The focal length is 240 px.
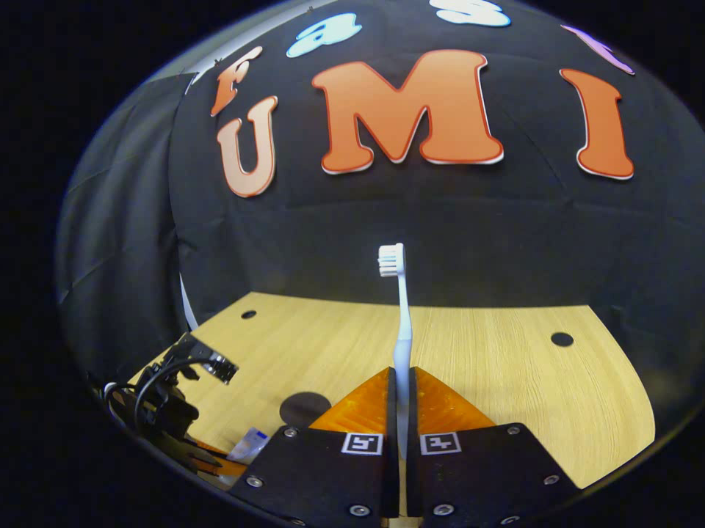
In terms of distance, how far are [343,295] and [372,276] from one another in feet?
0.36

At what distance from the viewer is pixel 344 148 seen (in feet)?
1.38

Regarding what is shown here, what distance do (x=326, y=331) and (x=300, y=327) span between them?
0.07m

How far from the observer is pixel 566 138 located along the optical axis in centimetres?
22.3

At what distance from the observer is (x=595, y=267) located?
11.26 inches

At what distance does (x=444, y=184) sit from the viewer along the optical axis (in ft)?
1.22

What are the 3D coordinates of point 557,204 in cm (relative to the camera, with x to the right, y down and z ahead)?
(35.6, -12.8, 29.0)

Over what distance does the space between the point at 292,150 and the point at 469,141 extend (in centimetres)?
37.6

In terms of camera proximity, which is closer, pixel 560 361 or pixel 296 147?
pixel 560 361

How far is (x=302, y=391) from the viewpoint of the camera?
31.5 cm

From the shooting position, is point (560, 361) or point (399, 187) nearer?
point (560, 361)

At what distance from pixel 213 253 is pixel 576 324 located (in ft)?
3.38

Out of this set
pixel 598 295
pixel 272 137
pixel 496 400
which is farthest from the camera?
pixel 272 137

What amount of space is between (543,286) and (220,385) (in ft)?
2.21

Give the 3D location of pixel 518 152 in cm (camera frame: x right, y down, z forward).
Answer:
(27.1, -22.6, 28.5)

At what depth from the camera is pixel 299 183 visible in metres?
0.50

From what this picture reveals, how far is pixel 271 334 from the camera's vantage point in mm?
486

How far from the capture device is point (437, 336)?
39.7cm

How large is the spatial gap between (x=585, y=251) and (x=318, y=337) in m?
0.58

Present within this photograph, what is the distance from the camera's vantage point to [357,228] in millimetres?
488

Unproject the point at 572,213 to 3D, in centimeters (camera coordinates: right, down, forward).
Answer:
(39.1, -11.2, 27.9)

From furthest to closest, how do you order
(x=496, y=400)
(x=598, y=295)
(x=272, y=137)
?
(x=272, y=137), (x=598, y=295), (x=496, y=400)

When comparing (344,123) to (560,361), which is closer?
(560,361)
